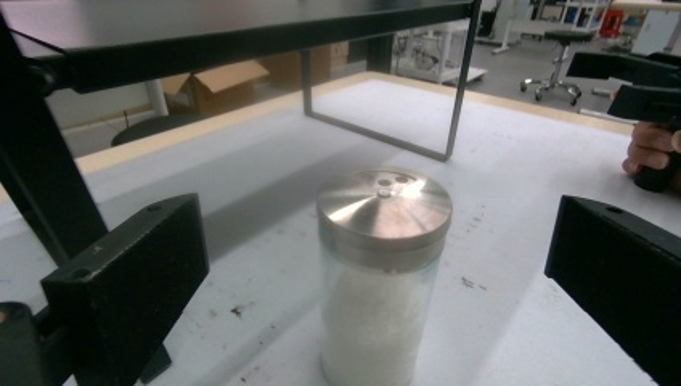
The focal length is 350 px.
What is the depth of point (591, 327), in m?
0.200
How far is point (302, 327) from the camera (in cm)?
19.6
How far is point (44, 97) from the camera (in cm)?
10.0
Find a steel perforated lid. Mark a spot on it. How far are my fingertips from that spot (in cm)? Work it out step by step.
Where the fingertips would meet: pixel (370, 216), depth ~ 11.4 cm
Steel perforated lid: pixel (384, 206), depth ~ 12.0 cm
Forward = object depth - fingertip depth = 12.0 - 11.4 = 0.6 cm
Right of the fingertips ~ 0.5 cm
Down from the fingertips ~ -0.3 cm
Straight-line distance = sqrt(forward**2 + right**2 + down**2) = sqrt(0.6**2 + 0.5**2 + (-0.3)**2) = 0.8 cm
